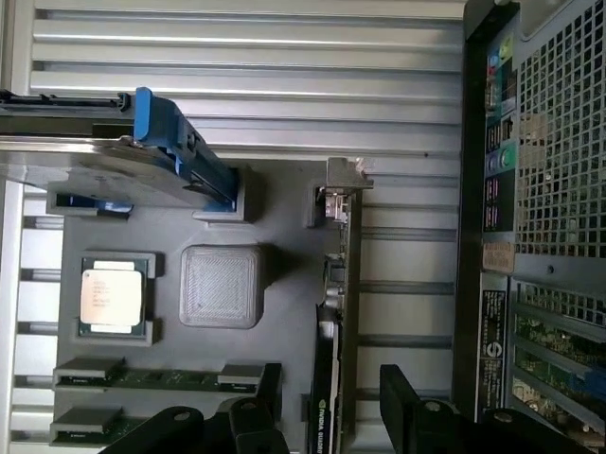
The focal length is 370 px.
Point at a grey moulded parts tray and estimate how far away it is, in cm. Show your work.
Pixel: (223, 281)
Endpoints: (181, 287), (263, 287)
Size in the image = 263 − 181 = 82 px
True size ≈ 2.9 cm
Depth = focal length × true size ÷ size in the image = 370 × 2.9 ÷ 82 = 13.1 cm
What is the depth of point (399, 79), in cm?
27.8
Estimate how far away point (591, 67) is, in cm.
16.2
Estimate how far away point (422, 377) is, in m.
0.272
